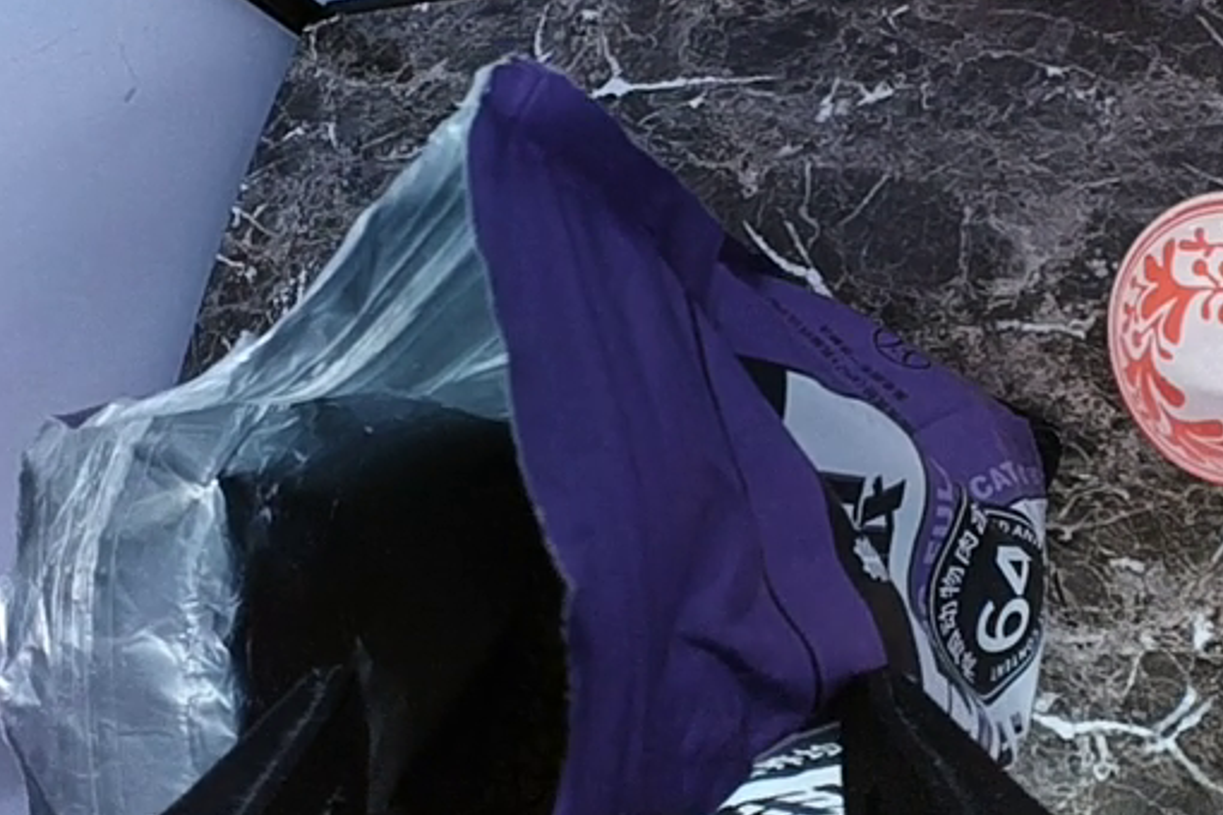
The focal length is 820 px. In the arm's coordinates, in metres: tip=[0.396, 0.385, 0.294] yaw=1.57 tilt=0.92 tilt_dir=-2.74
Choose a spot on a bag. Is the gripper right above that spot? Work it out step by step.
Bag: at (562, 468)
Where the gripper would land: (899, 623)
Gap right in the image ~ 0.009 m (as if seen from straight overhead; perspective puts the point's pixel left of the landing spot)
Gap up in the image ~ 0.027 m
Image right, in the arm's axes = (cos(yaw), sin(yaw)) = (cos(1.57), sin(1.57)) = (0.001, 1.000)
Image up, in the arm's axes = (-sin(yaw), cos(yaw)) = (-1.000, 0.001)
Move = gap right * image right + gap up * image up = 0.009 * (0.001, 1.000) + 0.027 * (-1.000, 0.001) = (-0.027, 0.009) m
Target = tip + move = (0.396, 0.385) + (-0.027, 0.009) = (0.369, 0.394) m
Distance to move = sqrt((-0.027)**2 + 0.009**2) = 0.028 m
Lined up (within 0.02 m)? 0.028 >= 0.02, so no
